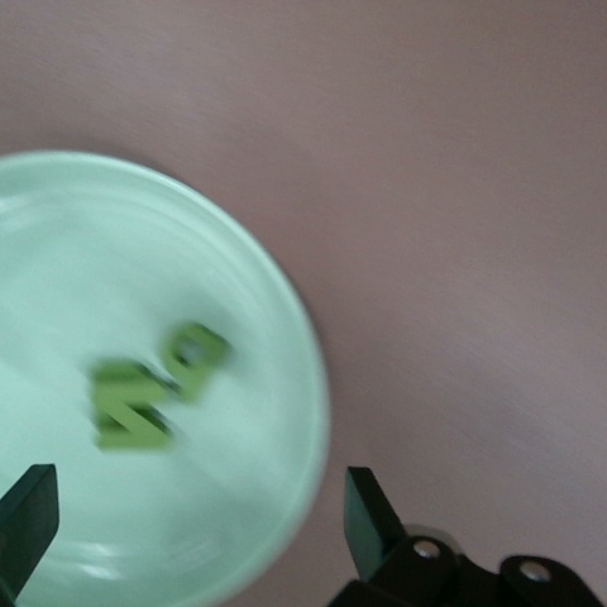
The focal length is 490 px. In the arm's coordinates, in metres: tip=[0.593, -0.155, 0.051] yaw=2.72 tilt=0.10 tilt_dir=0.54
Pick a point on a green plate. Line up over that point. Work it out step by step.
Green plate: at (38, 266)
Going straight down, the gripper lands at: (215, 428)
Gap right in the image ≈ -0.074 m
Gap up in the image ≈ 0.073 m
Image right, in the arm's axes = (cos(yaw), sin(yaw)) = (cos(2.72), sin(2.72)) = (-0.912, 0.409)
Image up, in the arm's axes = (-sin(yaw), cos(yaw)) = (-0.409, -0.912)
Move = gap right × image right + gap up × image up = -0.074 × (-0.912, 0.409) + 0.073 × (-0.409, -0.912) = (0.038, -0.097) m
Target = tip + move = (0.593, -0.155) + (0.038, -0.097) = (0.631, -0.252) m
Distance to move = √(0.038² + (-0.097)²) = 0.104 m
Lined up before moving (within 0.02 m)? 0.104 ≥ 0.02, so no
